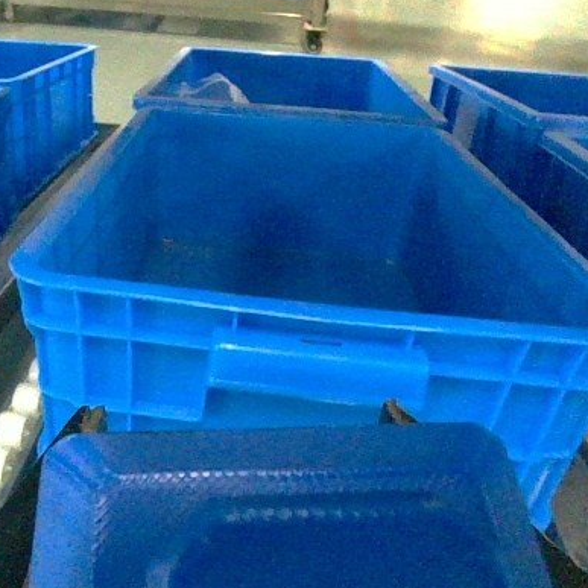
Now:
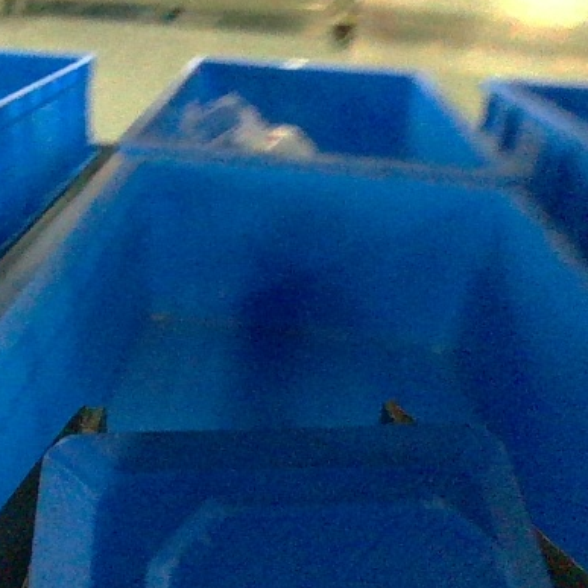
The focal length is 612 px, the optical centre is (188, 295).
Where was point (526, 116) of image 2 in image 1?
[460, 92]
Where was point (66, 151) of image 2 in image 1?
[74, 125]
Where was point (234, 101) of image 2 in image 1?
[221, 80]
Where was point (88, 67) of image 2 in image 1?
[93, 54]
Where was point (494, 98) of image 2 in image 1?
[436, 80]
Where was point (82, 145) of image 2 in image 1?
[87, 122]
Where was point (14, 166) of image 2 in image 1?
[38, 128]
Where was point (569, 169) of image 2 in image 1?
[492, 127]
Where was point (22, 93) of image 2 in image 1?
[44, 68]
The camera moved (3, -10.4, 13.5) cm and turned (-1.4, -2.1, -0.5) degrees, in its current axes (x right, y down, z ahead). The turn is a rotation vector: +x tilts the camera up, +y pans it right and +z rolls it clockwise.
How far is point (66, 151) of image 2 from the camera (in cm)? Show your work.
In image 1: (74, 125)
Lens distortion: small
Corrected for the turn = (74, 125) rotated by (1.4, 2.1, 0.5) degrees = (98, 109)
Disparity in y = 109 − 151 = -42 px
Pixels from centre = 109 − 295 = -186 px
Depth = (focal length × move down − pixels from centre × move ahead) / disparity = (612 × (-10.4) − (-186) × 13.5) / (-42) = (-6364.8 − (-2511)) / (-42) = -3853.8 / (-42) = 91.8 cm
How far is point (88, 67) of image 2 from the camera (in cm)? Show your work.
In image 1: (93, 54)
Lens distortion: small
Corrected for the turn = (93, 54) rotated by (1.4, 2.1, 0.5) degrees = (117, 37)
Disparity in y = 37 − 67 = -30 px
Pixels from centre = 37 − 295 = -258 px
Depth = (focal length × move down − pixels from centre × move ahead) / disparity = (612 × (-10.4) − (-258) × 13.5) / (-30) = (-6364.8 − (-3483)) / (-30) = -2881.8 / (-30) = 96.1 cm
